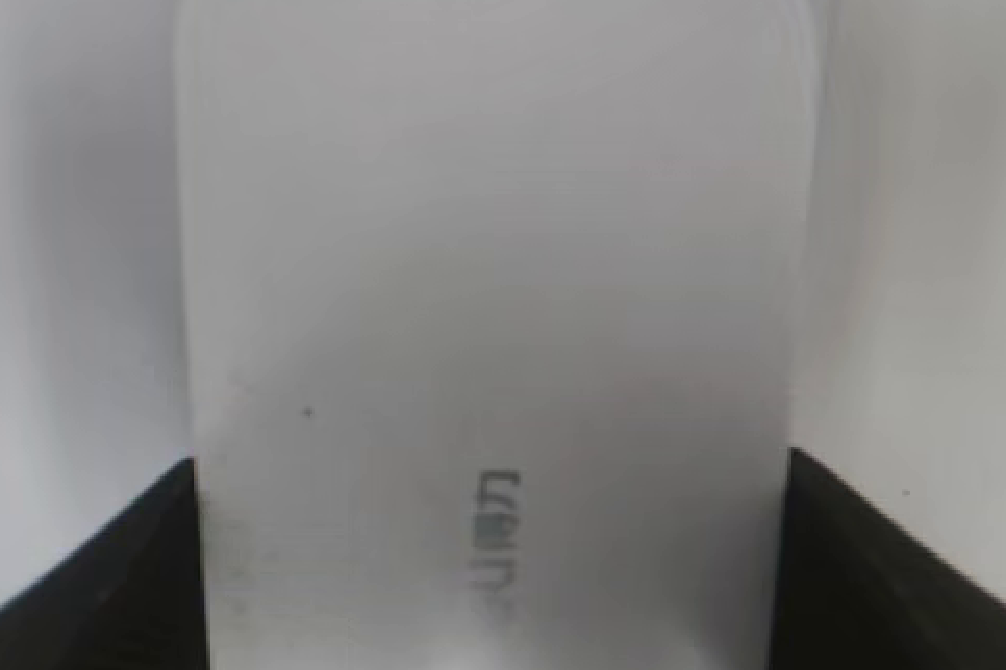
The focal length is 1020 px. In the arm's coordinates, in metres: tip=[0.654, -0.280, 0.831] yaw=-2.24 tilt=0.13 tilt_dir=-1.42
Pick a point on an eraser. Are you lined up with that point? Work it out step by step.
Eraser: at (494, 308)
Where the gripper would land: (488, 523)
Offset right in the image ≈ -0.001 m
Offset up in the image ≈ 0.032 m
Image right, in the arm's axes = (cos(yaw), sin(yaw)) = (cos(-2.24), sin(-2.24)) = (-0.620, -0.784)
Image up, in the arm's axes = (-sin(yaw), cos(yaw)) = (0.784, -0.620)
Move = offset right * image right + offset up * image up = -0.001 * (-0.620, -0.784) + 0.032 * (0.784, -0.620) = (0.026, -0.019) m
Target = tip + move = (0.654, -0.280) + (0.026, -0.019) = (0.680, -0.299) m
Distance to move = sqrt(0.026^2 + (-0.019)^2) = 0.032 m
Lined up (within 0.02 m)? 0.032 >= 0.02, so no
